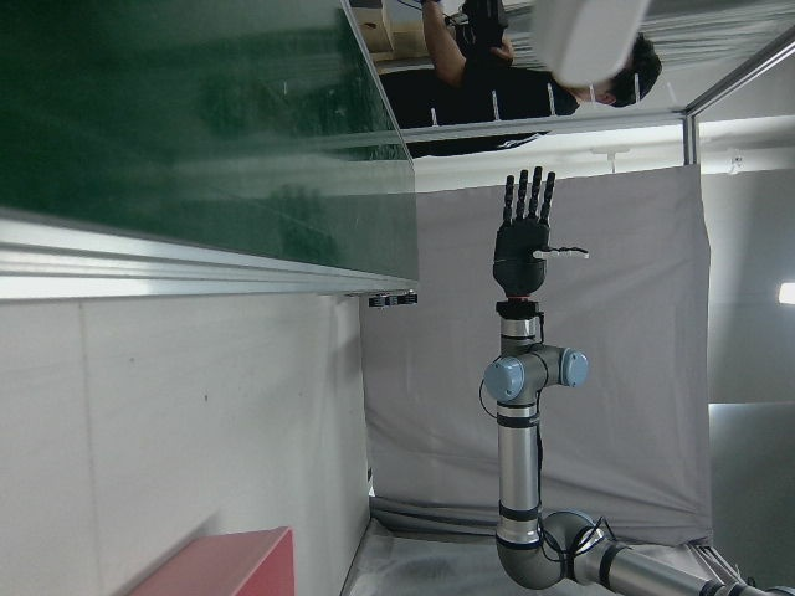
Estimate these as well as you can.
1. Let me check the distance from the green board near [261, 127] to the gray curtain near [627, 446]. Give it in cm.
154.5 centimetres
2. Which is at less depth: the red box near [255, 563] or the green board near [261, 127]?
The green board
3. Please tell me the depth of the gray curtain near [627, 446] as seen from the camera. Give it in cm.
157.8 centimetres
